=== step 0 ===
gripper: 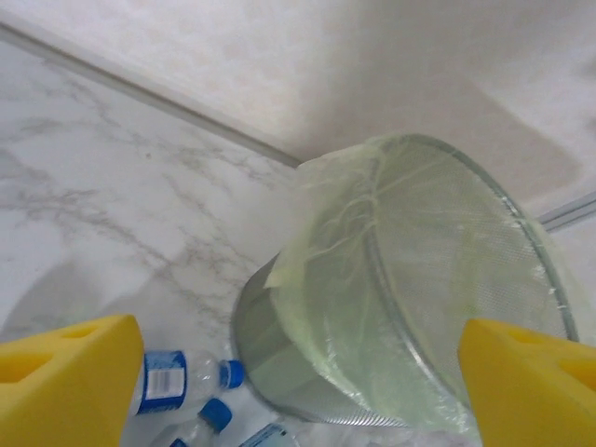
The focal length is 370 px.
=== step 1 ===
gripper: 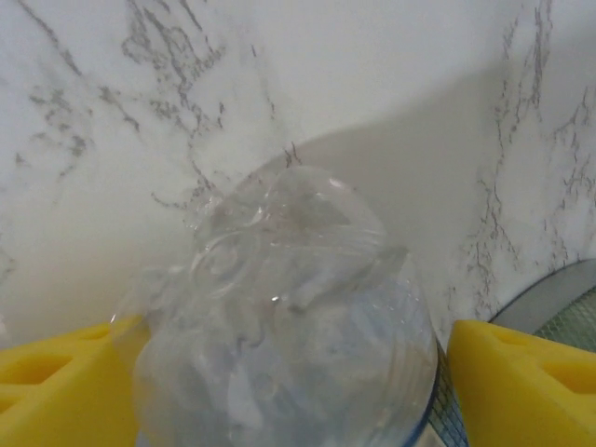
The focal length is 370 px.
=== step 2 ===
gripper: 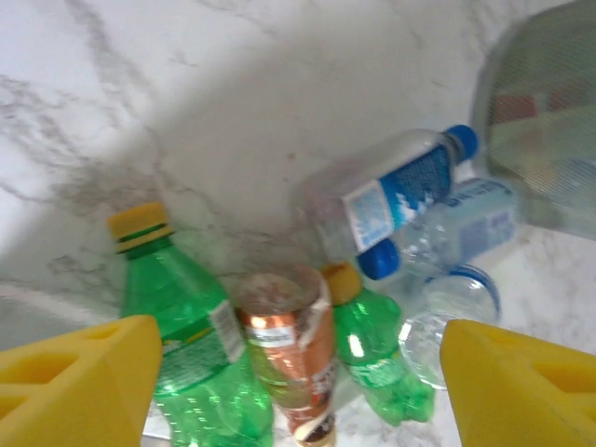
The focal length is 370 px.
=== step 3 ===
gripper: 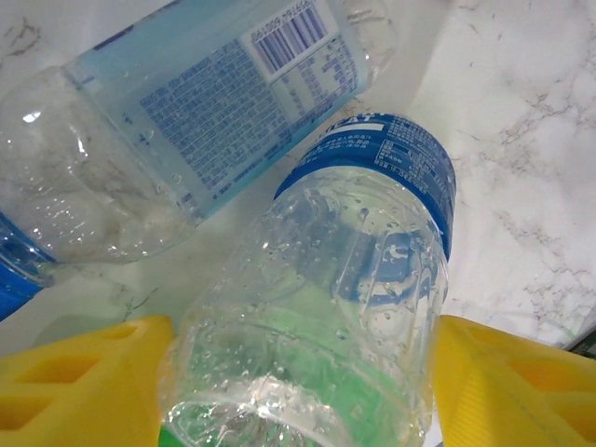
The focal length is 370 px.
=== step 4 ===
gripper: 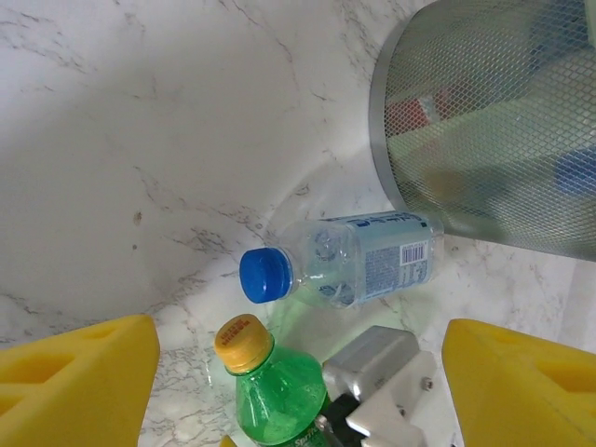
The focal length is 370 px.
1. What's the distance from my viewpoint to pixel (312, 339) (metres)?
0.29
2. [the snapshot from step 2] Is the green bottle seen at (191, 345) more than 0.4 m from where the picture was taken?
No.
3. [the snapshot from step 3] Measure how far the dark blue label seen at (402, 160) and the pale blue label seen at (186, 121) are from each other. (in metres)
0.07
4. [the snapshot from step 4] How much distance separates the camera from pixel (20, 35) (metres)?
0.16
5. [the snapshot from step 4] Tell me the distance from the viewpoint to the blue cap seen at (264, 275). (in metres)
0.21
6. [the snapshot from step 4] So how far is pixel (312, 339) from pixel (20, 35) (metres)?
0.25
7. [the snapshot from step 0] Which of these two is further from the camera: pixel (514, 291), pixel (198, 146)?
pixel (198, 146)
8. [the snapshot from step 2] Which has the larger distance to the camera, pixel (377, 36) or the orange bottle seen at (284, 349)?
pixel (377, 36)
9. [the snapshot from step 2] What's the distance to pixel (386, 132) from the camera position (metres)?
0.30
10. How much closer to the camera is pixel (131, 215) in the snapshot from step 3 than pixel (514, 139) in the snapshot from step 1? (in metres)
0.04
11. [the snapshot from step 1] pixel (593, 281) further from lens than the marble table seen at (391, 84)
Yes.
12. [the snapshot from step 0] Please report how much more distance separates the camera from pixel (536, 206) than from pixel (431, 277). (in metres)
0.32
